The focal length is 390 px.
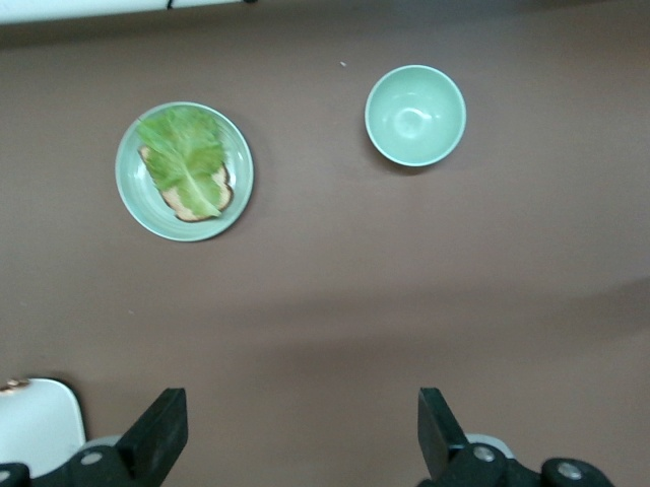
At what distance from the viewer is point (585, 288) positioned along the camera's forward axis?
59.3 centimetres

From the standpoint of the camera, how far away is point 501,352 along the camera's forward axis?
1.974 feet

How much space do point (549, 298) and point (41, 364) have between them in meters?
0.799

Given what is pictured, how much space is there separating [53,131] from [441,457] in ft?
2.283

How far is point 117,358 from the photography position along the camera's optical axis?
61.3 cm

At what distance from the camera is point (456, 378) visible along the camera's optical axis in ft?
1.986

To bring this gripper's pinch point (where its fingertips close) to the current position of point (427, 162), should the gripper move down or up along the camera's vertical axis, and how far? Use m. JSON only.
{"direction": "up", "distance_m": 0.178}

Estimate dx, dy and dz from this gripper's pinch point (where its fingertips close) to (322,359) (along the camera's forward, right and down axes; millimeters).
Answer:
(443, 2, 110)

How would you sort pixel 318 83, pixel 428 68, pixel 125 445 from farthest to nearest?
pixel 318 83
pixel 428 68
pixel 125 445

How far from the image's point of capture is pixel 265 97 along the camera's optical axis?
1.911 feet

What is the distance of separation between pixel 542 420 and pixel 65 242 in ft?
2.591

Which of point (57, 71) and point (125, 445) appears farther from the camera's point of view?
point (57, 71)

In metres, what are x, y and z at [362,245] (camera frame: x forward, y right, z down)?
(0.595, 0.051, -0.004)

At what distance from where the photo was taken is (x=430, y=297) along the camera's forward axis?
59.8 centimetres

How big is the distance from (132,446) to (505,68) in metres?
0.645

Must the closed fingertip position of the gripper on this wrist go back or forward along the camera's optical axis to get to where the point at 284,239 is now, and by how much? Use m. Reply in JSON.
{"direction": "forward", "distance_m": 0.432}

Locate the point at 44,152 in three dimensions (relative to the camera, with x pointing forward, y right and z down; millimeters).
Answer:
(593, -432, -145)

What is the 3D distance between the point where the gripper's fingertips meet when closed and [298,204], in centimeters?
44.8

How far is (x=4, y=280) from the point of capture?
60.8cm

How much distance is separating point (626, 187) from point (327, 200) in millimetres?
446

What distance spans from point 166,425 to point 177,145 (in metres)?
0.499

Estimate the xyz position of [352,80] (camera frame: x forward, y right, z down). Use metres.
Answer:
(0.579, 0.037, -0.247)

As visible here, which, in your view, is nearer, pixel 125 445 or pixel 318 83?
pixel 125 445

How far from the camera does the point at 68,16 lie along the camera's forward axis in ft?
1.879

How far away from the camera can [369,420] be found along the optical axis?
0.612 meters

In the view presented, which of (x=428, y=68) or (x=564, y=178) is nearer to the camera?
(x=428, y=68)

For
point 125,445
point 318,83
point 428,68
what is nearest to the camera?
point 125,445
